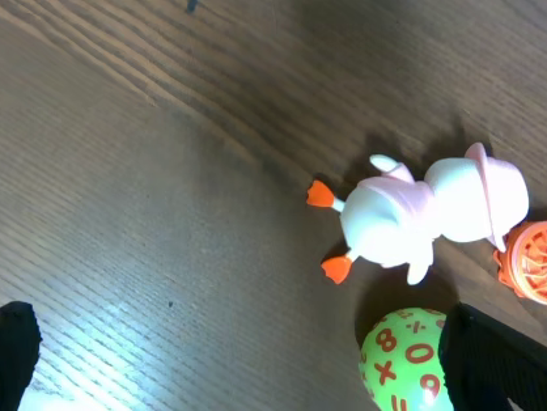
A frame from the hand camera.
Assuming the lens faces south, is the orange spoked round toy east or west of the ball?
west
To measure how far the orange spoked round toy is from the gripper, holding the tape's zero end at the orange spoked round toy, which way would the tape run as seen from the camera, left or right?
left
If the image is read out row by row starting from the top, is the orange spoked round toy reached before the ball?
yes
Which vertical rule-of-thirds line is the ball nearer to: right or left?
right
